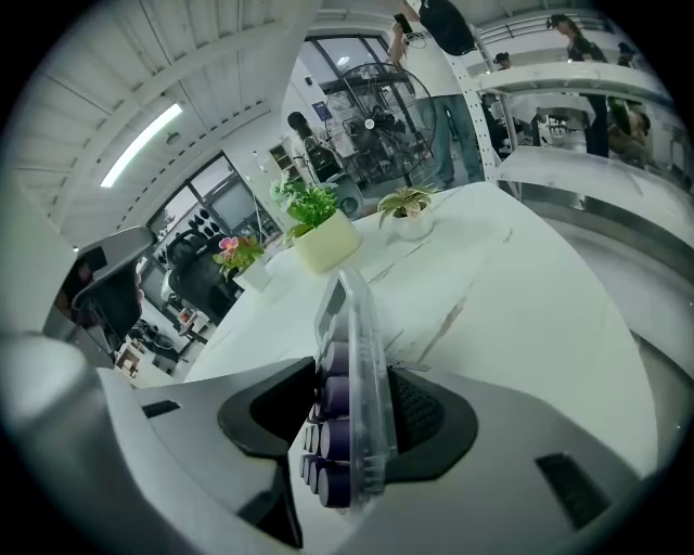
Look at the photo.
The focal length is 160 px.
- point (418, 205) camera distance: 19.4 cm.
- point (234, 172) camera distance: 249.5 cm.
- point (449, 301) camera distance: 14.2 cm.
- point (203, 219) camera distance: 251.0 cm.
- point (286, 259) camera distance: 49.3 cm.
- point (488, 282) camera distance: 13.1 cm.
